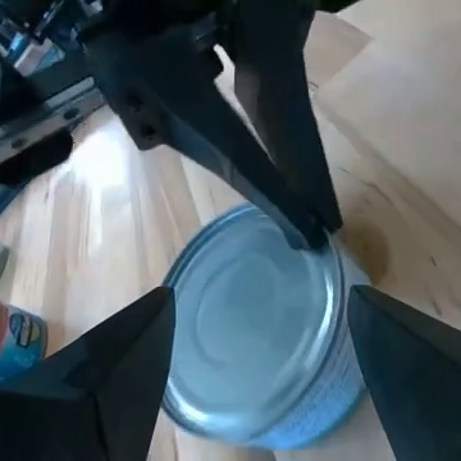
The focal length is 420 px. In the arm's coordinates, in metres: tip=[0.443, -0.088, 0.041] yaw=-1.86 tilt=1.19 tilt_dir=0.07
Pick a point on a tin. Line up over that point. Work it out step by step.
Tin: pixel (265, 382)
Where the gripper would land: (327, 343)
Gap right in the image: about -0.024 m
Gap up in the image: about -0.006 m
Image right, in the arm's axes = (cos(yaw), sin(yaw)) = (cos(-1.86), sin(-1.86)) = (-0.285, -0.958)
Image up, in the arm's axes = (-sin(yaw), cos(yaw)) = (0.958, -0.285)
Move = gap right * image right + gap up * image up = -0.024 * (-0.285, -0.958) + (-0.006) * (0.958, -0.285) = (0.001, 0.025) m
New position = tip + move = (0.443, -0.088) + (0.001, 0.025) = (0.444, -0.063) m
Length of the move = sqrt(0.001^2 + 0.025^2) = 0.025 m
Lined up already (within 0.02 m)? 0.025 >= 0.02, so no
